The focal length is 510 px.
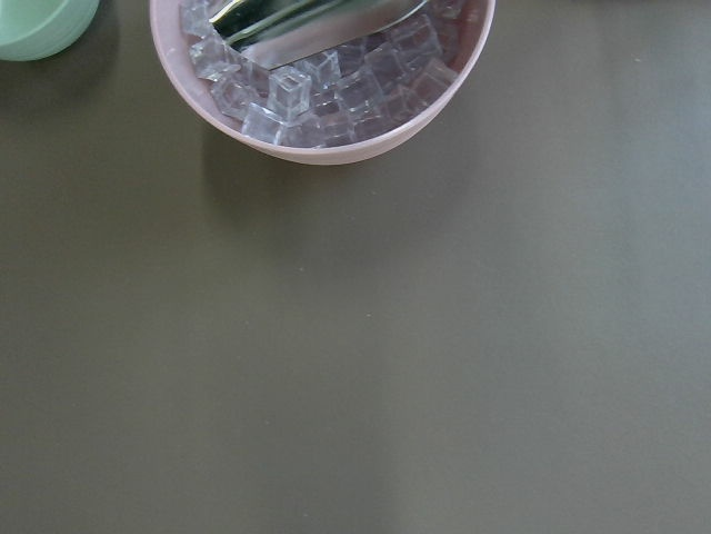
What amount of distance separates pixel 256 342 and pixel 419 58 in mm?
215

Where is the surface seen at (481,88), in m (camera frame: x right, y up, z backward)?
(0.091, 0.129, -0.375)

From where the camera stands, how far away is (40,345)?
14.53 inches

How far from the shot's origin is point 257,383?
1.162 ft

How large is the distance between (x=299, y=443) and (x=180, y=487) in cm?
8.6

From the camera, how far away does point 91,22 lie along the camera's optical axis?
1.326 feet

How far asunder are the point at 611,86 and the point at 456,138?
117 millimetres

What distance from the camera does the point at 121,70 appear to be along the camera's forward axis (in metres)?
0.396

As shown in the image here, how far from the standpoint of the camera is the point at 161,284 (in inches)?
14.54

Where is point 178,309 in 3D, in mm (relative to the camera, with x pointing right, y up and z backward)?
(-127, -32, -366)

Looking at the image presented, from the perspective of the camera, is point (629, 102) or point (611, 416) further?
point (629, 102)

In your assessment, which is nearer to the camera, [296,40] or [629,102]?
[296,40]

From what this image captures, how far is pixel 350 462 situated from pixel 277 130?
0.725ft

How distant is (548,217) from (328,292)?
16.2 cm

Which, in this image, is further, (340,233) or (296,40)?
(340,233)

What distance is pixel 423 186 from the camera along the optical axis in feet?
1.203

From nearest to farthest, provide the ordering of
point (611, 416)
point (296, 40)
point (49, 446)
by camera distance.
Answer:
point (296, 40) → point (611, 416) → point (49, 446)

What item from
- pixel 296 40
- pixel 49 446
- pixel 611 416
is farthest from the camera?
pixel 49 446

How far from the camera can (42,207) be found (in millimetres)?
384

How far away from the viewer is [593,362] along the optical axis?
1.118ft

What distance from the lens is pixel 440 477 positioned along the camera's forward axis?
0.337m

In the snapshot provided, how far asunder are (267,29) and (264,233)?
134 millimetres

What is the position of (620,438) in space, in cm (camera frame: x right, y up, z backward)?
(17.1, -11.2, -33.3)
